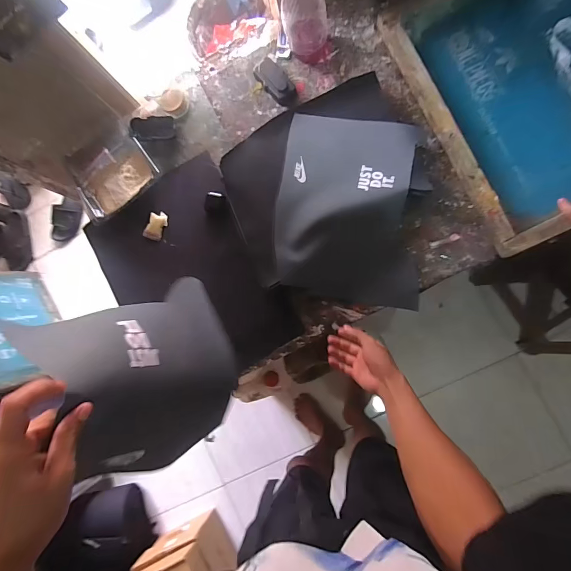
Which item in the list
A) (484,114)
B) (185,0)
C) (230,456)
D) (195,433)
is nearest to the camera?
(195,433)

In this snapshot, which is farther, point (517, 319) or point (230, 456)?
point (230, 456)

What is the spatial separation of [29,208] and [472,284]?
1.752 metres

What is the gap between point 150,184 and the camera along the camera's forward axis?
0.763 metres

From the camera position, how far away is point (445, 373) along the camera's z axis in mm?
1177

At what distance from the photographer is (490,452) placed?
1087 millimetres

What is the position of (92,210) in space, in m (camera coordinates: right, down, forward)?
(-0.415, -0.163, 0.766)

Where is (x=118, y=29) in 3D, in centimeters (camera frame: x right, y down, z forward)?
(-70.1, -107.2, 149.1)

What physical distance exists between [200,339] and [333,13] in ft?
2.403

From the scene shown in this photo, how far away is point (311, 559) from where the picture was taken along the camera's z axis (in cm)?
36.8

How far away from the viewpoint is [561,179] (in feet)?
2.271

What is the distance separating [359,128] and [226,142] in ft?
0.927

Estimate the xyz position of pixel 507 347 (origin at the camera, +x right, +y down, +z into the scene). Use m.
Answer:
(0.713, 0.200, 1.140)

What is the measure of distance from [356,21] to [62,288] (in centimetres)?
142.5

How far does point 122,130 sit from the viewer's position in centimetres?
77.4

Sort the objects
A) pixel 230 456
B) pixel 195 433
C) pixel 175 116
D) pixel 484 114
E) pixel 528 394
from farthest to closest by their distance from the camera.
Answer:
pixel 230 456, pixel 528 394, pixel 175 116, pixel 484 114, pixel 195 433

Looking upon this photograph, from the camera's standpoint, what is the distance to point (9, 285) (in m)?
1.271

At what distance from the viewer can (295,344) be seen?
29.19 inches

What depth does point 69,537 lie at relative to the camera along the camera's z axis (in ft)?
3.778

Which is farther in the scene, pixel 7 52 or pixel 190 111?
pixel 190 111

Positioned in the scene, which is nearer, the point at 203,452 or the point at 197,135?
the point at 197,135

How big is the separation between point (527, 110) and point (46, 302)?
163.1 cm

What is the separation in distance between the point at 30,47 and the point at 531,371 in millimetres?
1469
